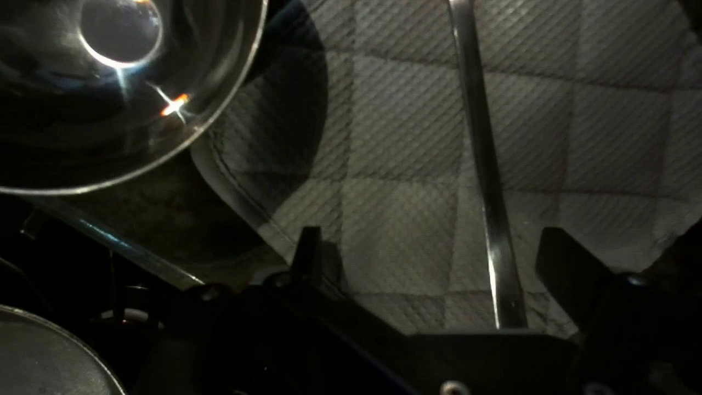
<question>How far from the camera would you say the spot at x=51, y=342 is?
Options: 27.3 centimeters | 46.3 centimeters | 16.1 centimeters</question>
<answer>27.3 centimeters</answer>
<question>Let me know the depth of the spot at x=415, y=340.
Options: 4.2 centimeters | 15.6 centimeters | 8.1 centimeters | 2.2 centimeters</question>
<answer>8.1 centimeters</answer>
<question>Taking depth into account, what's the distance between the spot at x=430, y=166 and the spot at x=167, y=241?
Options: 2.7 centimeters | 11.8 centimeters | 5.7 centimeters | 1.3 centimeters</question>
<answer>11.8 centimeters</answer>
<question>Could you estimate how far the spot at x=400, y=193 is from the camera?
Options: 17.6 centimeters | 29.9 centimeters</question>
<answer>17.6 centimeters</answer>
<question>Please tell me the depth of the spot at x=590, y=44 as seen from the camera.
Options: 9.2 centimeters | 18.0 centimeters</question>
<answer>18.0 centimeters</answer>
